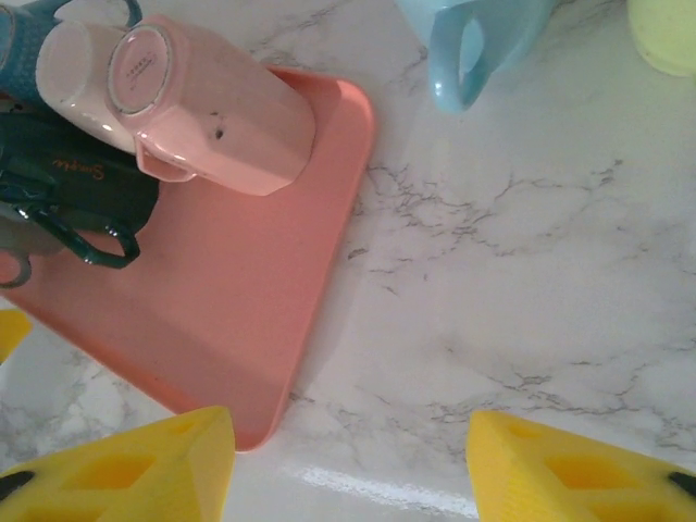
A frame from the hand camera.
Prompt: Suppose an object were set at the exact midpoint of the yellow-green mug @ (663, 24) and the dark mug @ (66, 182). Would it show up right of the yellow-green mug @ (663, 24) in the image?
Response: no

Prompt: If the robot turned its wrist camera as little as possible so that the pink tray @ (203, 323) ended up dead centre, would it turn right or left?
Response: left

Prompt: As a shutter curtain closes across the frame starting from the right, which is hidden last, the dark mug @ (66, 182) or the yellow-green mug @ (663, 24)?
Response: the dark mug

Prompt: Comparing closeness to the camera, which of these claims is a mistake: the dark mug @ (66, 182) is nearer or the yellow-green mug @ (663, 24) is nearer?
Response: the dark mug is nearer

